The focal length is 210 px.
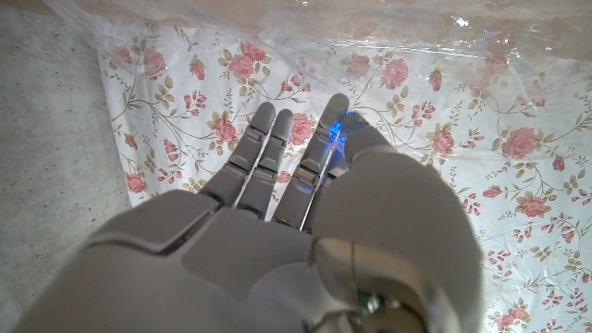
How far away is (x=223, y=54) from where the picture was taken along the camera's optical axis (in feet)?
1.67

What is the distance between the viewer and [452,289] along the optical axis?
0.04 meters

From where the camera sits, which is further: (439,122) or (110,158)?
(110,158)

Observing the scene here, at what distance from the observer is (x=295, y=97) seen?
53.2 cm

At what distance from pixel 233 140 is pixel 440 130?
0.56 metres

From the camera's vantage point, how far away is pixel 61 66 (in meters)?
0.51

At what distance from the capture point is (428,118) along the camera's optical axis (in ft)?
1.75

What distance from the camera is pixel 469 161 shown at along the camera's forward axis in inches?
22.10

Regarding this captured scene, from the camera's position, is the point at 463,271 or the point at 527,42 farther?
the point at 527,42

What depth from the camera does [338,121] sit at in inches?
5.12

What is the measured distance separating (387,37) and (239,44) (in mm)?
351

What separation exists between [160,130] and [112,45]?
8.10 inches

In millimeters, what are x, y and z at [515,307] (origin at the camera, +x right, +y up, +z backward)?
(712, -408, -676)

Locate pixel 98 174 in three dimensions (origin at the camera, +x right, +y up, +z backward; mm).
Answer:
(-616, -2, -627)

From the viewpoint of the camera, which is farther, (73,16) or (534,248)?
(534,248)

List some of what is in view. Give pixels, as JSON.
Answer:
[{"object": "film", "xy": [388, 38]}]

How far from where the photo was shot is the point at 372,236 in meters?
0.05

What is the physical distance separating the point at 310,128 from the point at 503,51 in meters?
0.47
